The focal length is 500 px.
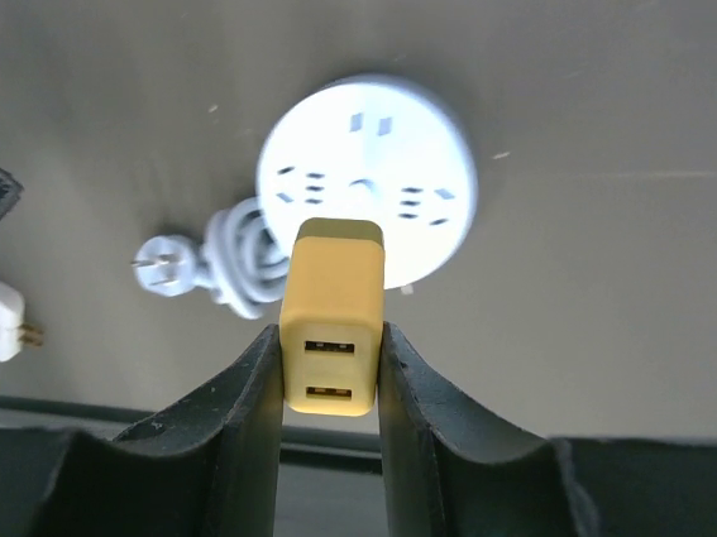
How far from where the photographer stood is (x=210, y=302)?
0.32m

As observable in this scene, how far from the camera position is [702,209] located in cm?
23.4

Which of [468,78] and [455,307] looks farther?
[455,307]

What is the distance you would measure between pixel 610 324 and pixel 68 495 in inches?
11.26

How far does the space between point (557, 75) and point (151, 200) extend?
0.23 m

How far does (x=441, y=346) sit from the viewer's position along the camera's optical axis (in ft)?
0.99

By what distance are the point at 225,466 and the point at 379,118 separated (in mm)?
181

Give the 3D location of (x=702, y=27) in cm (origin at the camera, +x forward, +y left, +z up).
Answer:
(20.1, -13.9, 9.8)

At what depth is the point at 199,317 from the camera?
0.33 meters

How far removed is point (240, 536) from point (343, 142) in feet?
0.59

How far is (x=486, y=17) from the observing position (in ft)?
0.70

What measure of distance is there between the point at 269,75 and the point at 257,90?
0.42 inches

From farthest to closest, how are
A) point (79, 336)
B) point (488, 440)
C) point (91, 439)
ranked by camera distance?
point (79, 336)
point (488, 440)
point (91, 439)

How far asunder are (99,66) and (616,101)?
25.9 cm

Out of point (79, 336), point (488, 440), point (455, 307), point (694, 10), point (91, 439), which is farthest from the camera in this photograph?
point (79, 336)

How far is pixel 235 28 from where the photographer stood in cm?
23.7

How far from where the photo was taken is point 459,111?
9.26 inches

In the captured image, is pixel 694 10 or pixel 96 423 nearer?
pixel 694 10

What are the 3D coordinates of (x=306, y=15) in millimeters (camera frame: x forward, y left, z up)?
(228, 24, 118)

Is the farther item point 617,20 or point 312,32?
point 312,32

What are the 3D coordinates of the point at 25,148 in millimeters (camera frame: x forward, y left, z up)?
(295, 204, 74)

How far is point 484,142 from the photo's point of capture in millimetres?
239

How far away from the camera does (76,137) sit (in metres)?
0.28
